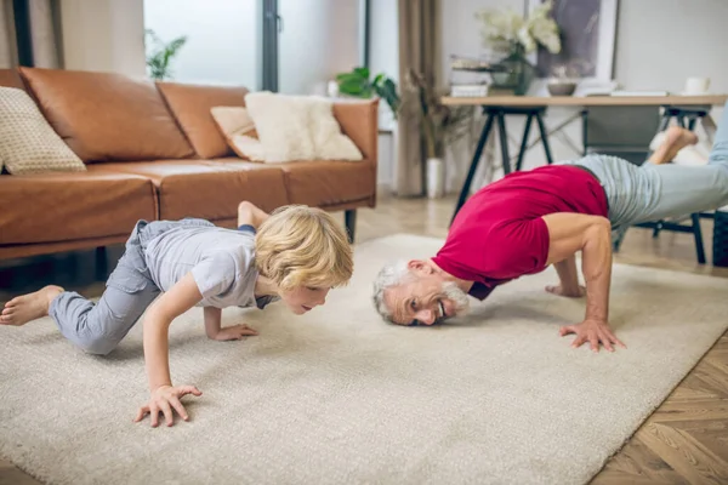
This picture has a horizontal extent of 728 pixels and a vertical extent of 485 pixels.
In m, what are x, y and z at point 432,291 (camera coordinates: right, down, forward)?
(0.20, 0.15, 1.80)

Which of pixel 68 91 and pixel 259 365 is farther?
pixel 68 91

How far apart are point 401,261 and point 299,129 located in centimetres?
145

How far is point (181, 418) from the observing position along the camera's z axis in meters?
1.28

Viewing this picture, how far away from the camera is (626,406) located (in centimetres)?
137

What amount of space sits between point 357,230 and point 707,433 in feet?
8.08

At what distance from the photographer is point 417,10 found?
4945mm

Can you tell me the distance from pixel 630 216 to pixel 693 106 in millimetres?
1878

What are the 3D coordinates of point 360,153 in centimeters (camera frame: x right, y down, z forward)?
(-2, -49, 328)

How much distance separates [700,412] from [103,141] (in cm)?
249

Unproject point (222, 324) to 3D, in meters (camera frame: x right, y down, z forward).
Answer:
(-0.45, 0.26, 1.91)

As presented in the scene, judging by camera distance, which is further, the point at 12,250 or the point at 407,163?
the point at 407,163

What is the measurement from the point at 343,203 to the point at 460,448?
2070 mm

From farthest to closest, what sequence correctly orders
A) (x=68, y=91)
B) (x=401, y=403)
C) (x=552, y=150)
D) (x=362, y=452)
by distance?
(x=552, y=150) > (x=68, y=91) > (x=401, y=403) > (x=362, y=452)

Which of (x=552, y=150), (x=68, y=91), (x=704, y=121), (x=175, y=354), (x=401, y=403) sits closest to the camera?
(x=401, y=403)

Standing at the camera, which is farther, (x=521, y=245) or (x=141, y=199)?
(x=141, y=199)

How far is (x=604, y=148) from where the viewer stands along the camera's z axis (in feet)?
11.9

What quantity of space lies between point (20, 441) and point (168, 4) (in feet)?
11.5

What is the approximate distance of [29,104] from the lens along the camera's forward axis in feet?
7.91

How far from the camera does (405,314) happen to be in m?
1.83

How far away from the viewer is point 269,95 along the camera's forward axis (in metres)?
3.28

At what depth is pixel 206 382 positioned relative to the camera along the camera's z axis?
147 centimetres

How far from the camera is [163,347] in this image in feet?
4.32
